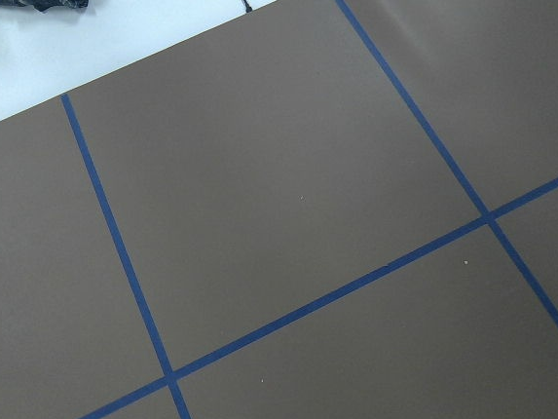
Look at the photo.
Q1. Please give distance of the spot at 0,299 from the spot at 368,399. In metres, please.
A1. ~0.440 metres.

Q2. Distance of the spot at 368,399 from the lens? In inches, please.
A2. ~19.0 inches.

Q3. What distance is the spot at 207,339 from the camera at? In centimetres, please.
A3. ~50.8 centimetres.

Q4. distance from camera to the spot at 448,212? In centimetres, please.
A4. ~54.0 centimetres.

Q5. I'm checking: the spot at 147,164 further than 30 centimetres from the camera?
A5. Yes.

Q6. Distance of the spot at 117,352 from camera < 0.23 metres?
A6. No.

